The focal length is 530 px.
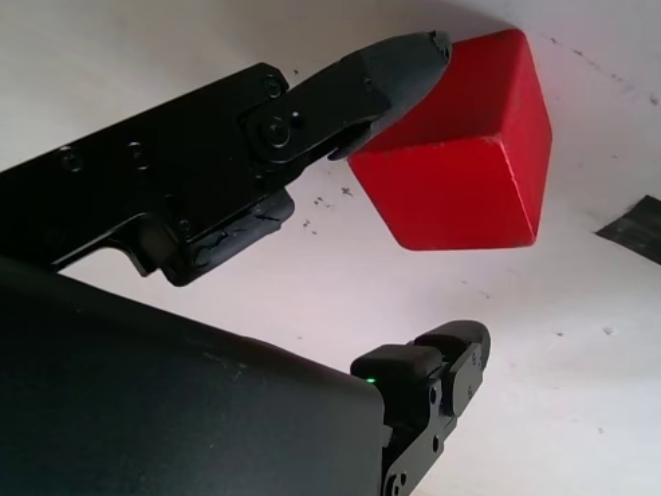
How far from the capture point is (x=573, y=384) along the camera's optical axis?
330mm

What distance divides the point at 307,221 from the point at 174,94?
0.292 ft

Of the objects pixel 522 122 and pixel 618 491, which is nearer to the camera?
pixel 522 122

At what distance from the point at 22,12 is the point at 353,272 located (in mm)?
198

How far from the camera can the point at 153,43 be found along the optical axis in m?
0.215

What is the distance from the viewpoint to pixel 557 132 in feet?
0.606

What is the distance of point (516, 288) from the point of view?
0.878ft

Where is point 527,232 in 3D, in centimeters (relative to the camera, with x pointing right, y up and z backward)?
(5.7, 0.4, -15.0)

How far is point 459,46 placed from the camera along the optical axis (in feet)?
0.550

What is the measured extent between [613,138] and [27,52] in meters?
0.250

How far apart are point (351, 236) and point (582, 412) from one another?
8.55 inches

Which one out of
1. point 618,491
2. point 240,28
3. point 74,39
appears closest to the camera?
point 240,28

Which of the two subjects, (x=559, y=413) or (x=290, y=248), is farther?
(x=559, y=413)

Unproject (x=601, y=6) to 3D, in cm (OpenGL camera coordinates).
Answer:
(7.7, 6.9, -14.8)

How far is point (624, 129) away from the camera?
17.5 cm

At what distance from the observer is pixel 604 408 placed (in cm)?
34.1

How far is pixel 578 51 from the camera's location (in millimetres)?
160

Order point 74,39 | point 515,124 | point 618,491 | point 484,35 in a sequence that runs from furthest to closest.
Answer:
point 618,491 → point 74,39 → point 484,35 → point 515,124

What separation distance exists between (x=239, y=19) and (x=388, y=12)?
0.185 ft

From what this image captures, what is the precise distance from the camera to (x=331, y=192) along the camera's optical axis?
0.253m

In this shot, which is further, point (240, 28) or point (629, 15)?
point (240, 28)

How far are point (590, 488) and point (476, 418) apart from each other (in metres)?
0.146

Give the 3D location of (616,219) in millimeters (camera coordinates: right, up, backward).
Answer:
(114, 12, -207)
